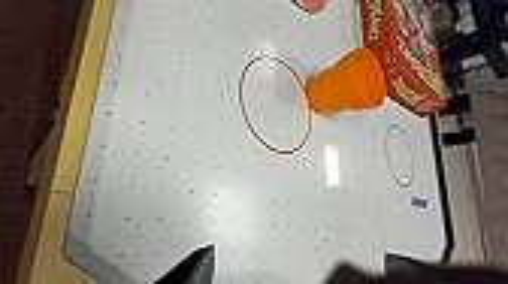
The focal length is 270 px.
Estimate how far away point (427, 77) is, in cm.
58.3
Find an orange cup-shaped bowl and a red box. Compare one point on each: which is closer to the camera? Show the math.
Orange cup-shaped bowl: pixel (349, 80), depth ≈ 32.7 cm
Red box: pixel (403, 52), depth ≈ 52.2 cm
Comparison: 32.7 < 52.2
Closer to the camera: orange cup-shaped bowl
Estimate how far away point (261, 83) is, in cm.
33.7
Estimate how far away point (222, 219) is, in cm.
26.8
